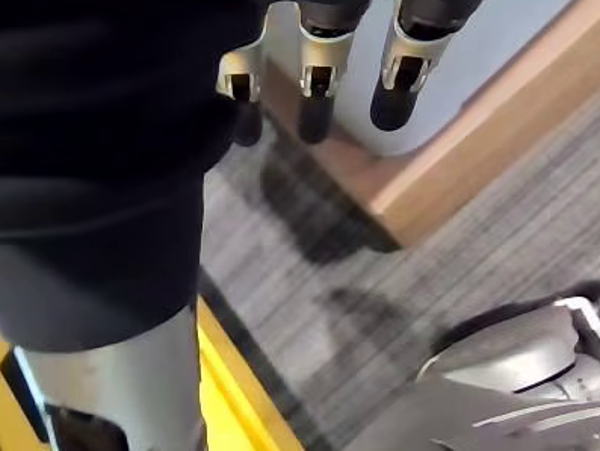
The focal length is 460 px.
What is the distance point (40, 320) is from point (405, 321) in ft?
1.842

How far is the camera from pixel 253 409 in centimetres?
41.5

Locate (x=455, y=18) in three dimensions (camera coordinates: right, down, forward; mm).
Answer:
(41, -55, 129)

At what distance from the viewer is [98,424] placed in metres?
0.068

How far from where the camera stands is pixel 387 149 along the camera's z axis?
15.46 inches

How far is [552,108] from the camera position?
529mm

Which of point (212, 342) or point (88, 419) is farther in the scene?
point (212, 342)

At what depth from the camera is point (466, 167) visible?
49.0 centimetres

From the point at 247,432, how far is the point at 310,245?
0.975 feet

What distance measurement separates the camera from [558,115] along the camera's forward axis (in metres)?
0.563

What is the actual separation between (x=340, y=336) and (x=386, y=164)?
26.9 cm

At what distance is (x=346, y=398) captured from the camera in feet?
1.935

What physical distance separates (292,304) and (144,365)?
57.9 centimetres

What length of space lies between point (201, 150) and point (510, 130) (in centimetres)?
49.5

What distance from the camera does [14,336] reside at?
0.208ft

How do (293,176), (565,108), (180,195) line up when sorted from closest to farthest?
1. (180,195)
2. (565,108)
3. (293,176)

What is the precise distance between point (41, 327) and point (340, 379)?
1.882 feet

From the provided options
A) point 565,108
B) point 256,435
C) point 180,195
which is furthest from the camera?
point 565,108

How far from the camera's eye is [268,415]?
43.8 centimetres

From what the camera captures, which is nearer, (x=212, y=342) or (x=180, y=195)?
(x=180, y=195)

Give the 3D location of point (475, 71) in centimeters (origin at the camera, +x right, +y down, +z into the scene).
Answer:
(13.6, -12.0, 38.4)

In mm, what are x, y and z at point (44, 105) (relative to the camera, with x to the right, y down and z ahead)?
(-26, -12, 44)

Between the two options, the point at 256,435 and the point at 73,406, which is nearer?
the point at 73,406
